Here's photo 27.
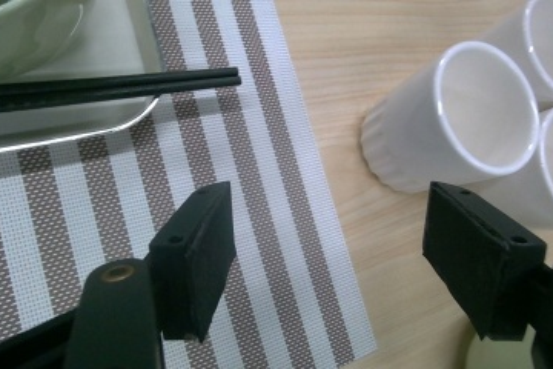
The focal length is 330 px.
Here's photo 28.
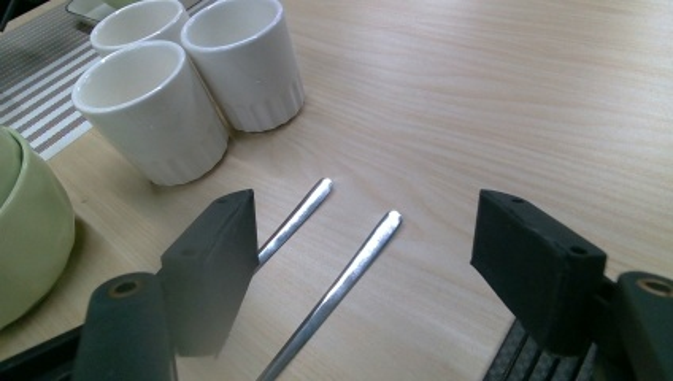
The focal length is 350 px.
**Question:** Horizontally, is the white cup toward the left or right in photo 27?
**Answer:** right

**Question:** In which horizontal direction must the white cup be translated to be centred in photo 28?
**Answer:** right

